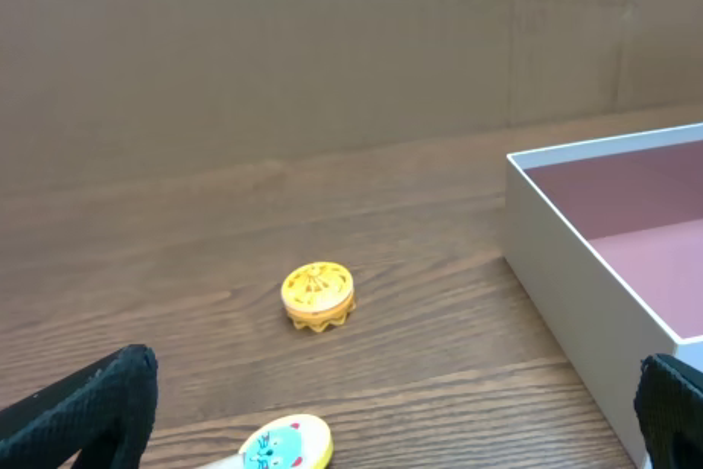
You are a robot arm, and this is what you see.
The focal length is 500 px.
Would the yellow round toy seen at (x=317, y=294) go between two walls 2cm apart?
no
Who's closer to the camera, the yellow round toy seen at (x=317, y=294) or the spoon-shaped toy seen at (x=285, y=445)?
the spoon-shaped toy
